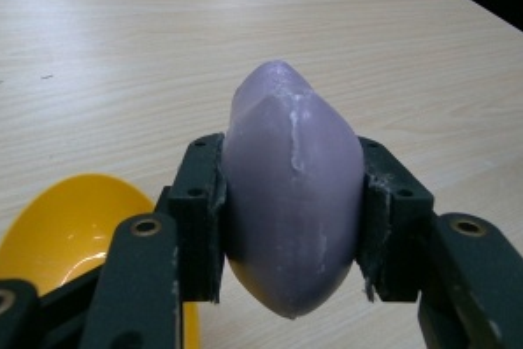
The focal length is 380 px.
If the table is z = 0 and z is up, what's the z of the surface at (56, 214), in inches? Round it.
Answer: It's 2 inches up.
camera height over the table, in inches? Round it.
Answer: It's 8 inches up.
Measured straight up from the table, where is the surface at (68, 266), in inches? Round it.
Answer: It's 1 inch up.
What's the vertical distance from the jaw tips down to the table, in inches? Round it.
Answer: The tips are 5 inches up.
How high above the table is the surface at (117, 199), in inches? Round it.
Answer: It's 2 inches up.
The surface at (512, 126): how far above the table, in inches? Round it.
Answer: Its height is 0 inches.
